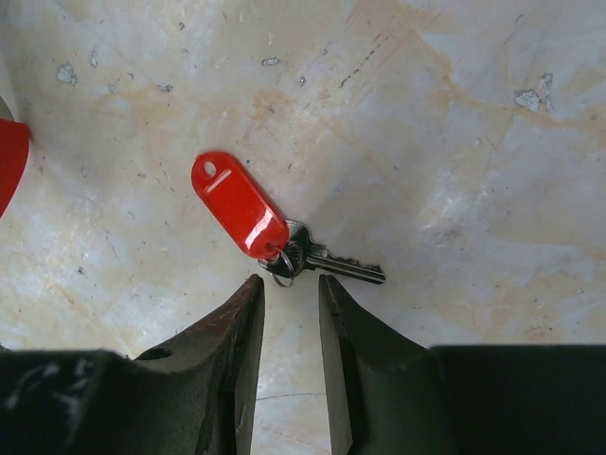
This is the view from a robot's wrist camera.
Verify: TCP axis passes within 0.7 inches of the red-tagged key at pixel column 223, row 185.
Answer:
No.
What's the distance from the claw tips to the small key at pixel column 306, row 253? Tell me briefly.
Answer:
Measured from the fingertips, the small key at pixel column 306, row 253 is 1.2 centimetres away.
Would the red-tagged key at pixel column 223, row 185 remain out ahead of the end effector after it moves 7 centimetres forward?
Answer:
No.
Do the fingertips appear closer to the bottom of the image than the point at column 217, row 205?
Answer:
Yes.
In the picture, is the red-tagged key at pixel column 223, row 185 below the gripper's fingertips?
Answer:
No.
